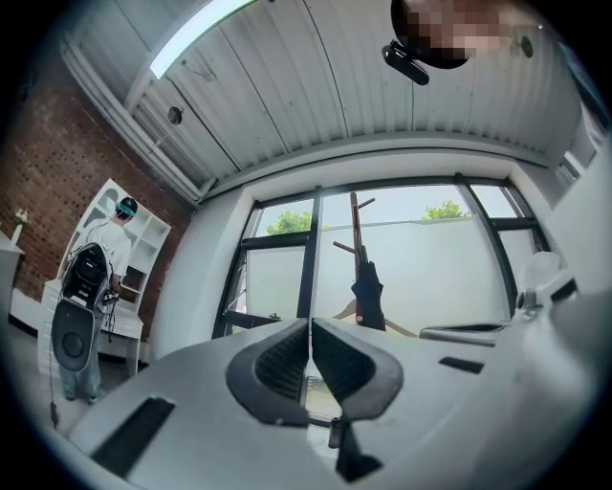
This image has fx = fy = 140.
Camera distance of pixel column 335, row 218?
~1.49m
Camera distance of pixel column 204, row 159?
~1.63m
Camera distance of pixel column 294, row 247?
~1.48m
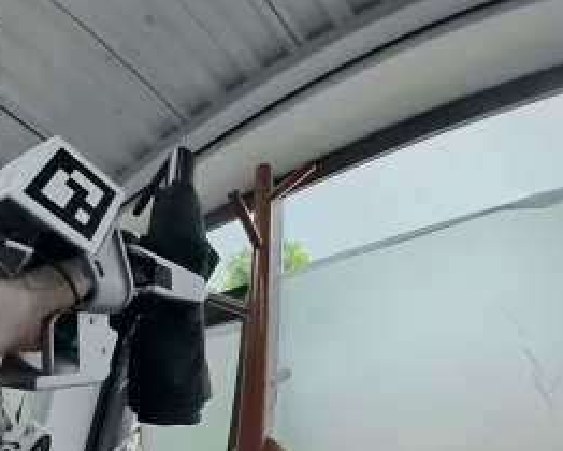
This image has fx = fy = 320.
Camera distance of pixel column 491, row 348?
~0.82m
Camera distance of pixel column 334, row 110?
~1.47m
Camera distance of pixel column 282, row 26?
~1.49m
